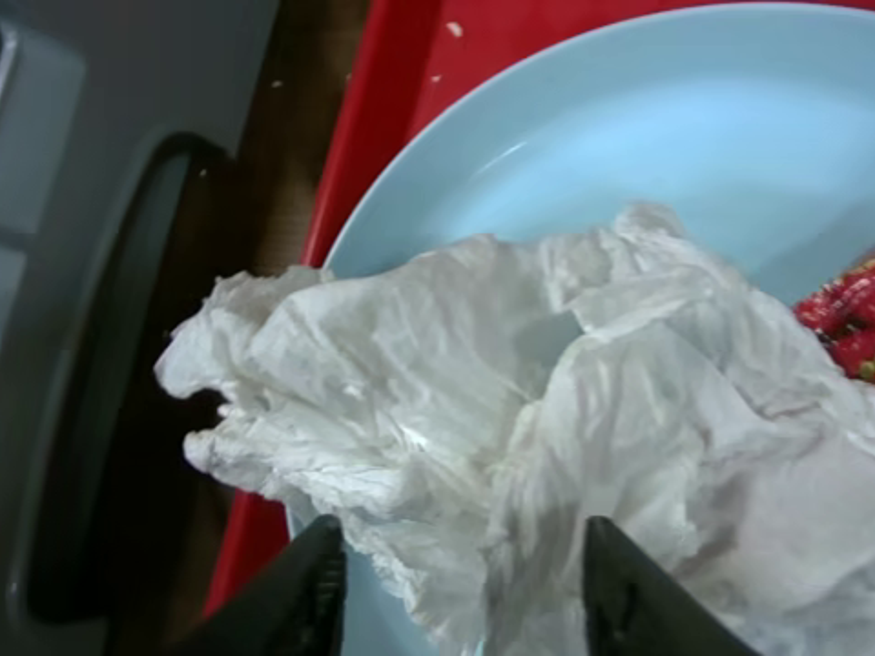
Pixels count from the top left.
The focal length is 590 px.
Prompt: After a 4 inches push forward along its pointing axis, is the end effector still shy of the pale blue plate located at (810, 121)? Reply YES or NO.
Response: NO

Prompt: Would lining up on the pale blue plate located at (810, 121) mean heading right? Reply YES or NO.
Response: YES

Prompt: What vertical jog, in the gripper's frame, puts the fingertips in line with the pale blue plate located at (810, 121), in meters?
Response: You'd move 0.058 meters up.

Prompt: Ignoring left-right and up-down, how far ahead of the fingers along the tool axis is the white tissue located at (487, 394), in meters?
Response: 0.019 meters along the approach axis.

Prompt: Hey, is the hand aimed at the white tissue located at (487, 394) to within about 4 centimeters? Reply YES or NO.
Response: YES

